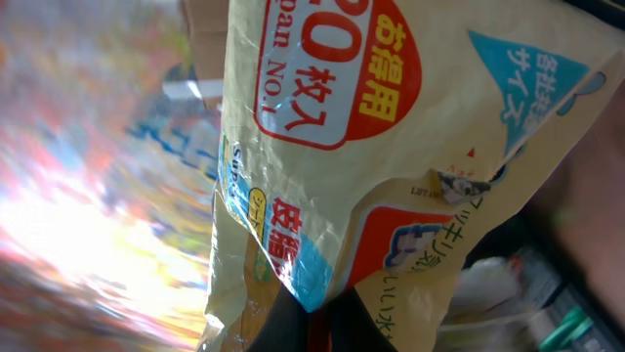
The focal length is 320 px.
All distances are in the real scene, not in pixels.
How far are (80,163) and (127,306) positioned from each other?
2.190ft

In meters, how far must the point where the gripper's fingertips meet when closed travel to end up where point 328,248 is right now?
0.033

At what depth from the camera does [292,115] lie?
68 millimetres

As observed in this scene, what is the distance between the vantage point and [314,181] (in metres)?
0.068

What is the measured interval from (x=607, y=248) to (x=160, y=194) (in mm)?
1104

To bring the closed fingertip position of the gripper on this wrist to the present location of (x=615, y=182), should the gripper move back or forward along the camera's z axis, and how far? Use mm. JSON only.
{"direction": "forward", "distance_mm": 229}

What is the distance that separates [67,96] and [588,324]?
1.248m

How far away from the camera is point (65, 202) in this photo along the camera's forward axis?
1.105 meters

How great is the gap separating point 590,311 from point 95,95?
1.176 meters

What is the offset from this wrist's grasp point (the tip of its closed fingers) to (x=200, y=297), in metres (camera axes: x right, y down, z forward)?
(-0.446, 0.468, 1.195)

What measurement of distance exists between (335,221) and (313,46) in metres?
0.037

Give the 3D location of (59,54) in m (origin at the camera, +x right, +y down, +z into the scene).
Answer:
(-0.697, -0.334, 0.871)

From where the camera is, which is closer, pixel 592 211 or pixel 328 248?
pixel 328 248

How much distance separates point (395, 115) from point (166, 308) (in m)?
1.524

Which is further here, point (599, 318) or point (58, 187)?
point (58, 187)

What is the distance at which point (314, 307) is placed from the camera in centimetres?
7.0

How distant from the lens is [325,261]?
0.225 ft

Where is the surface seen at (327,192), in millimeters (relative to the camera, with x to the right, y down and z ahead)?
(4, 4, 68)

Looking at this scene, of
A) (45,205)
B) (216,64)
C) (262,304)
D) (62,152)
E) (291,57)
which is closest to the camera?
(291,57)

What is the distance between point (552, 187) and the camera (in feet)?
1.333

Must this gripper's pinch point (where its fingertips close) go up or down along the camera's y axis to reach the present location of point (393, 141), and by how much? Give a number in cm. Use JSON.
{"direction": "up", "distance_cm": 4.2}

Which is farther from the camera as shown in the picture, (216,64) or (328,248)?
(216,64)

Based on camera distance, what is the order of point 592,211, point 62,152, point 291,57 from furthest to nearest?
point 62,152
point 592,211
point 291,57

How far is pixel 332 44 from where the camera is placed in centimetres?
6.6

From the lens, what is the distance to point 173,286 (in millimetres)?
1267

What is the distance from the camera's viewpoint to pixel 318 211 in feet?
0.223

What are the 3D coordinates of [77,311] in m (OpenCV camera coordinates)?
(-1.001, 0.590, 1.353)
